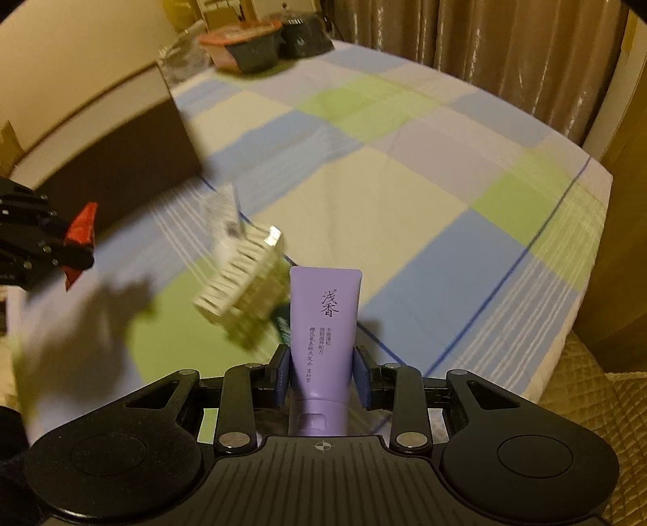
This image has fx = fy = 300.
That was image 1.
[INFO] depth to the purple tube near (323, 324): 5.3 inches
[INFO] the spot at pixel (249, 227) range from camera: 11.6 inches
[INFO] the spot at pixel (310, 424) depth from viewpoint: 4.7 inches
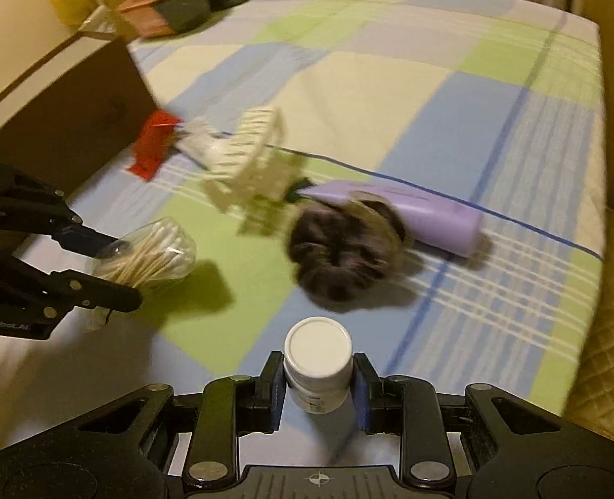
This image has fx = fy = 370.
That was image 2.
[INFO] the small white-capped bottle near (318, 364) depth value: 4.5 inches
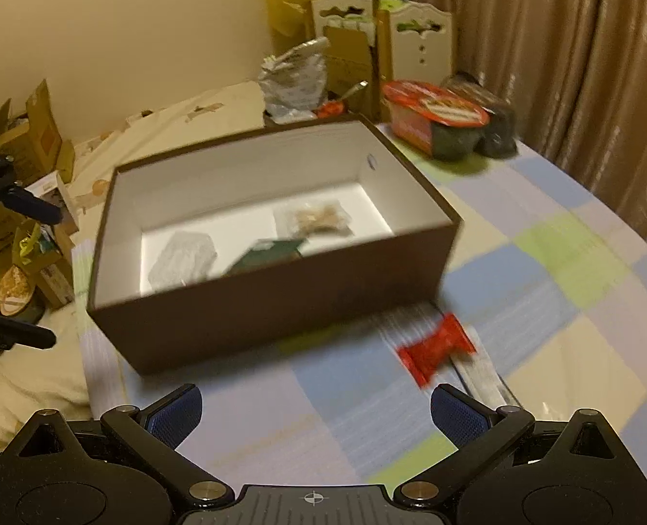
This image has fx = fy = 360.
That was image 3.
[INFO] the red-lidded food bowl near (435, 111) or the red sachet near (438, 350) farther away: The red-lidded food bowl
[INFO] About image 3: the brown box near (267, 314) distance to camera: 12.6 inches
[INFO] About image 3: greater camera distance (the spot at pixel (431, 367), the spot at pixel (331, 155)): The spot at pixel (331, 155)
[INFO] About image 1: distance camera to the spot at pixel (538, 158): 12.1 inches
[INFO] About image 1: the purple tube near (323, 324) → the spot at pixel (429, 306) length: 5.4 inches
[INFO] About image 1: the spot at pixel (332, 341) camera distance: 5.2 inches
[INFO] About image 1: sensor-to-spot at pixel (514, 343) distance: 8.3 inches
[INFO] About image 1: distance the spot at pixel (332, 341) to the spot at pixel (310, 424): 1.5 inches
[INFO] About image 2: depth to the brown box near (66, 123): 12.5 inches
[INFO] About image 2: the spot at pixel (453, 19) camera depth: 15.7 inches
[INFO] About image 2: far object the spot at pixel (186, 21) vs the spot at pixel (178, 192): The spot at pixel (186, 21)
